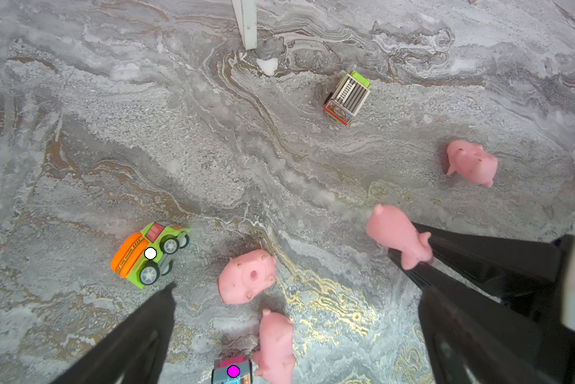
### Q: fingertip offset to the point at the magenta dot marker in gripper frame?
Left: 4.6 cm, down: 12.4 cm, forward: 3.6 cm.

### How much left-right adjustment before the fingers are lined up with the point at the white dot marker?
Left: 10.8 cm.

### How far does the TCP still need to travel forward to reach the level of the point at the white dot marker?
7.5 cm.

